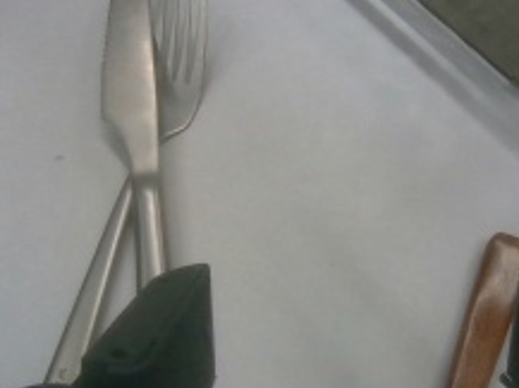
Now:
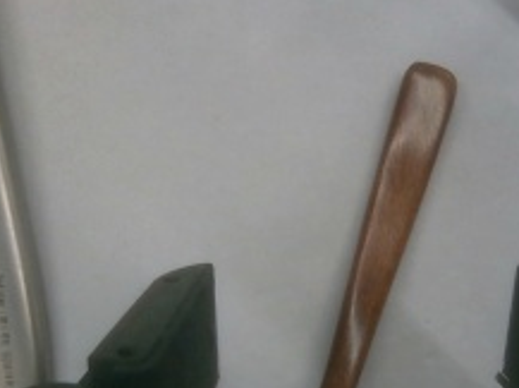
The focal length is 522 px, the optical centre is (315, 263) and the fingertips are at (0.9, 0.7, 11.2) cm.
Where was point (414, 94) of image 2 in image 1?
[498, 259]
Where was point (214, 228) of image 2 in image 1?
[324, 355]
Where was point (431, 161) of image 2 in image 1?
[510, 314]
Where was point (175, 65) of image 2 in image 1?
[302, 219]
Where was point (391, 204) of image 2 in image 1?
[476, 349]
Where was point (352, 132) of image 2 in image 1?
[444, 285]
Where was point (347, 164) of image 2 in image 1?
[439, 310]
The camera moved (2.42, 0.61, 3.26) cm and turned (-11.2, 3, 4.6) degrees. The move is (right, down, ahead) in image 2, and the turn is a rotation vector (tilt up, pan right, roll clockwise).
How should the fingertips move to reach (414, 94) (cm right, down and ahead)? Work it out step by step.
Same point in image 1: (498, 259)
Lens distortion: small
Corrected for the turn = (498, 259) rotated by (11.2, -3, -4.6) degrees = (467, 143)
Disparity in x = 467 - 414 = 53 px
Pixels from centre = 467 - 315 = 152 px
Depth = (focal length * move right - pixels from centre * move ahead) / disparity = (522 * 2.42 - 152 * 3.26) / 53 = (1263.24 - 495.52) / 53 = 767.72 / 53 = 14.5 cm
Right of the camera = (x - centre x) * depth / focal length = (414 - 315) * 14.5 / 522 = 2.8 cm
Down from the camera = (y - centre y) * depth / focal length = (94 - 263) * 14.5 / 522 = -4.7 cm
From the fingertips = (right, down, depth) - fingertips = (2.8, -4.7, 14.5) - (0.9, 0.7, 11.2) = (1.9, -5.4, 3.3) cm
Is that point where the fingertips would close? no
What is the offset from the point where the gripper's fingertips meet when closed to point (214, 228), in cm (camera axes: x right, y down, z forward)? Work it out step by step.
Same point in image 1: (324, 355)
Lens distortion: small
Corrected for the turn = (324, 355) rotated by (11.2, -3, -4.6) degrees = (300, 252)
Disparity in x = 300 - 214 = 86 px
Pixels from centre = 300 - 315 = -15 px
Depth = (focal length * move right - pixels from centre * move ahead) / disparity = (522 * 2.42 - (-15) * 3.26) / 86 = (1263.24 - (-48.9)) / 86 = 1312.14 / 86 = 15.3 cm
Right of the camera = (x - centre x) * depth / focal length = (214 - 315) * 15.3 / 522 = -3.0 cm
Down from the camera = (y - centre y) * depth / focal length = (228 - 263) * 15.3 / 522 = -1.0 cm
From the fingertips = (right, down, depth) - fingertips = (-3.0, -1.0, 15.3) - (0.9, 0.7, 11.2) = (-3.9, -1.7, 4.1) cm
Is that point where the fingertips would close? no
